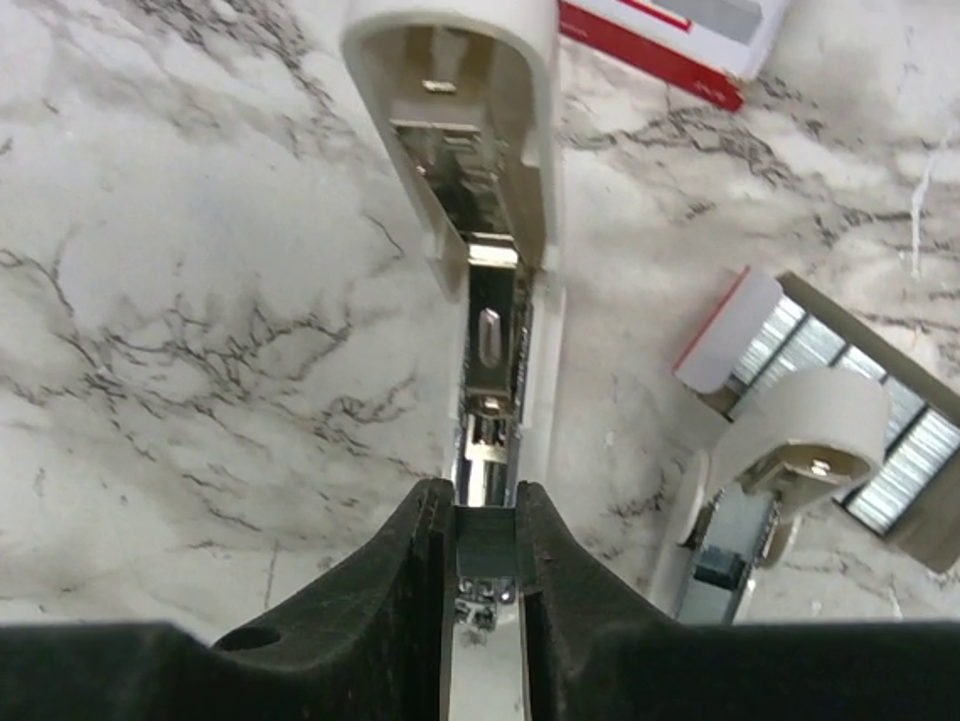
1. Would lining up on the red-and-white box at (698, 39) mean heading right?
(A) Yes
(B) No
(A) Yes
2. What lateral offset separates the white oblong casing at (826, 405) from the gripper's fingertips?
(A) left 0.063m
(B) right 0.063m
(B) right 0.063m
3. In this picture, how far from the camera is the red-and-white box at (698, 39)?
(A) 0.096m
(B) 0.052m
(C) 0.028m
(D) 0.177m
(D) 0.177m
4. The white oblong casing at (826, 405) — how far ahead of the fingertips along the approach axis?
0.005m.
